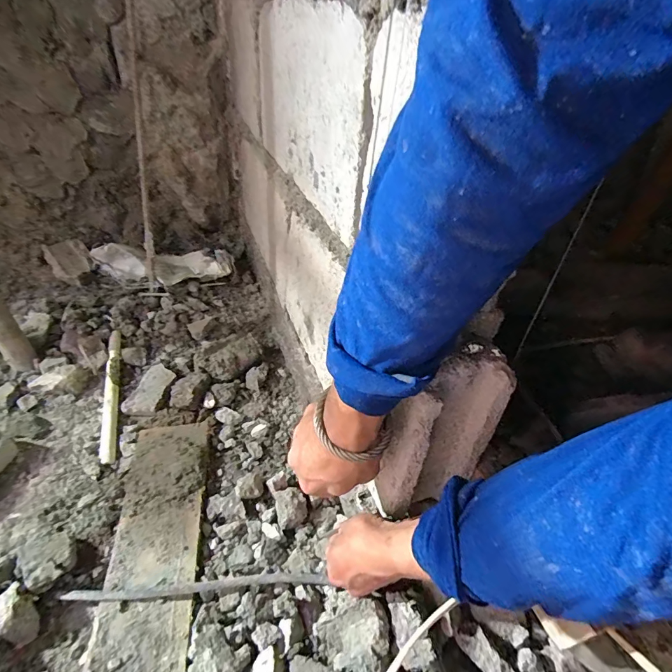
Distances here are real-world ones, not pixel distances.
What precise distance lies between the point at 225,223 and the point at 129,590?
0.815 m

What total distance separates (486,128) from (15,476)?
713 mm

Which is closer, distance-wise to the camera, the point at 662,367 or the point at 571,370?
the point at 662,367

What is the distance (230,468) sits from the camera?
1.891ft

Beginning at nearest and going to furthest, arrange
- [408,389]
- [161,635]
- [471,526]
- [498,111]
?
[498,111], [408,389], [471,526], [161,635]

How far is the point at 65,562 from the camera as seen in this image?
45.3 centimetres

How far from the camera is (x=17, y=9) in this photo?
0.695 metres

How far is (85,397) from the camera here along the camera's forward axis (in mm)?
672

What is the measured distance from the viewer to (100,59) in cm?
77.5

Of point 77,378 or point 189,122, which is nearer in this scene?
point 77,378

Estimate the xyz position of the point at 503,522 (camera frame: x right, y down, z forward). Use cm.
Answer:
(10.4, 11.5, 24.8)

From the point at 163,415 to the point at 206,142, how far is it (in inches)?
24.64

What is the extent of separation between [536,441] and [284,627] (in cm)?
37.4

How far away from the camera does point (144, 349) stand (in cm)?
74.7

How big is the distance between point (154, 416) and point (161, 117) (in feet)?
2.115

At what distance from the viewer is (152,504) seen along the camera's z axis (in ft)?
1.710

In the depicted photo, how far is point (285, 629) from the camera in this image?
0.422 m

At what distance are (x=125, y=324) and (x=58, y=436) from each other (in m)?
0.235

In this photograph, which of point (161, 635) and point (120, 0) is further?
point (120, 0)

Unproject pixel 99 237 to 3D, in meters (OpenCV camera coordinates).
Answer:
(-0.565, -0.235, 0.957)

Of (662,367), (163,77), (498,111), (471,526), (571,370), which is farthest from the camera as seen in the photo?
(163,77)

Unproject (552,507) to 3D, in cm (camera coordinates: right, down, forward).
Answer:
(12.3, 9.8, 22.8)

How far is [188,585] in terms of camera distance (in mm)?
447
